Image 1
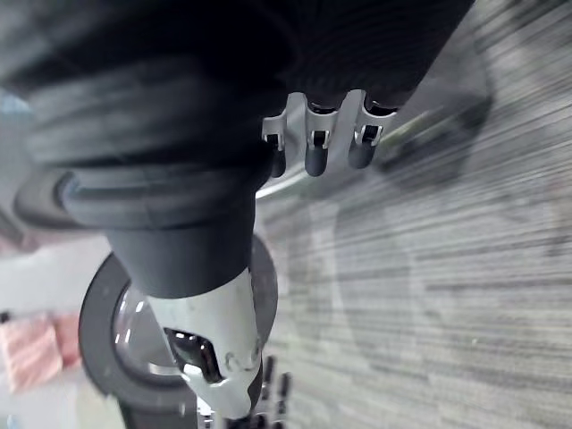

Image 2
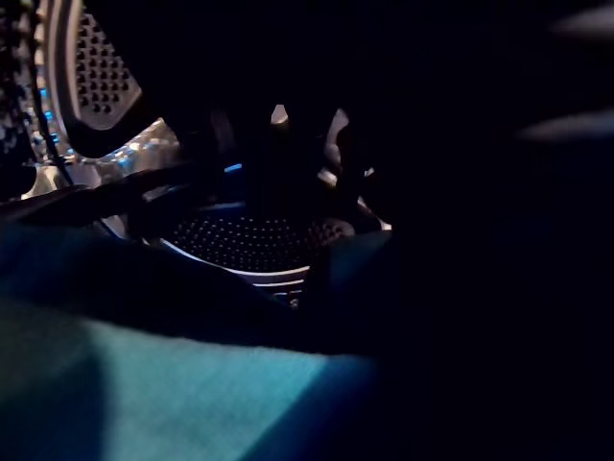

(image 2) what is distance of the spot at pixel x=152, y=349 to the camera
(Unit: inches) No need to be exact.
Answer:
3
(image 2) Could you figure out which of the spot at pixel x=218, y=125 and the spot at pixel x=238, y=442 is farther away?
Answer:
spot at pixel x=218, y=125
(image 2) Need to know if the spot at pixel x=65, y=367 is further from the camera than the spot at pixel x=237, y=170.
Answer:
No.
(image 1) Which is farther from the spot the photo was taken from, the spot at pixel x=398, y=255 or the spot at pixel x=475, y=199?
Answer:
spot at pixel x=398, y=255
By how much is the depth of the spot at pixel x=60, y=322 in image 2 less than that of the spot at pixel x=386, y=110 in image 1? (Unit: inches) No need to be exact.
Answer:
4
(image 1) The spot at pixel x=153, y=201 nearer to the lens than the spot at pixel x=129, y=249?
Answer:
Yes.
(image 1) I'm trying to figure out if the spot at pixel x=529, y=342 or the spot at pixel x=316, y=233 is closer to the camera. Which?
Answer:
spot at pixel x=529, y=342
